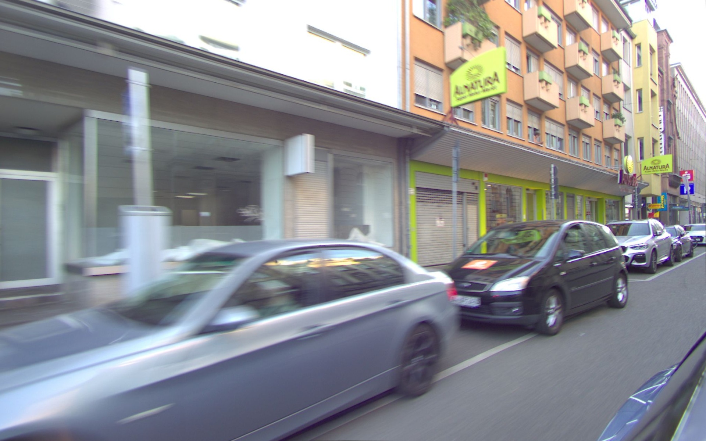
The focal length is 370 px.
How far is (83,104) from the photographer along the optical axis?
235 inches

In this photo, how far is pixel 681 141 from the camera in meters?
40.1

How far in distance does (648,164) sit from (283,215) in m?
27.5

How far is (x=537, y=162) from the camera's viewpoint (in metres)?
14.5

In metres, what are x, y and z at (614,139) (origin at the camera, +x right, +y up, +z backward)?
(17.82, 4.97, -24.40)

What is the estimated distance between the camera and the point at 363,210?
1126cm

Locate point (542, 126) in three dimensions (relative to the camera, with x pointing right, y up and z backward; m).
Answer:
(9.31, 4.13, -17.54)

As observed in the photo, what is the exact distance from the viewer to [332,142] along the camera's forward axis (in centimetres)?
929

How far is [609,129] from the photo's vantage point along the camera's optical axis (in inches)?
919

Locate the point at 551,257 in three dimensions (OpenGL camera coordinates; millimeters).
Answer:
(2885, -569, -5198)

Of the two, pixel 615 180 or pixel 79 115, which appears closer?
pixel 79 115

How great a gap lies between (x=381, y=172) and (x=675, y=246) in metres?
11.0

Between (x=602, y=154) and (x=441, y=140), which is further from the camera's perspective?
(x=602, y=154)

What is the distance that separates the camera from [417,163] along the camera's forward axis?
37.5ft

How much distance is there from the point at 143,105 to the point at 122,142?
4.68m

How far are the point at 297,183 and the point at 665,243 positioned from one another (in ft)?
39.4

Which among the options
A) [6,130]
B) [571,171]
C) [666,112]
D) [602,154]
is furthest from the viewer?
[666,112]

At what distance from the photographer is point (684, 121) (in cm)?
4407

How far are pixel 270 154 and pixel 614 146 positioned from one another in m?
25.9

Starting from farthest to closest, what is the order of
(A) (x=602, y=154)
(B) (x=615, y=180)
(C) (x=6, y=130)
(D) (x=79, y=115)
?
(A) (x=602, y=154)
(B) (x=615, y=180)
(C) (x=6, y=130)
(D) (x=79, y=115)

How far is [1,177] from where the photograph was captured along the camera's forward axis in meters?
7.25

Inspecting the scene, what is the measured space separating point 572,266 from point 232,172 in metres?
10.7
